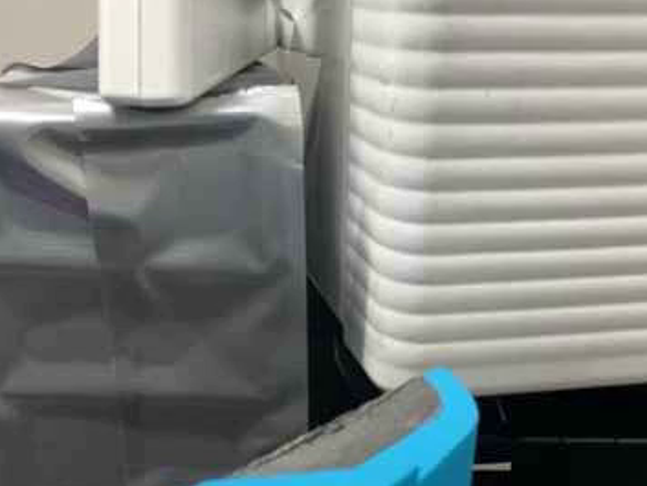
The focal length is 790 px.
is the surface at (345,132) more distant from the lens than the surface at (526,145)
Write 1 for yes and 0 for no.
1
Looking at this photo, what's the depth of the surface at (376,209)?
19.2 cm
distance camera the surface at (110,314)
20.0 cm
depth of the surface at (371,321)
20.1 cm
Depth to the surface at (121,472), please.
21.6 cm
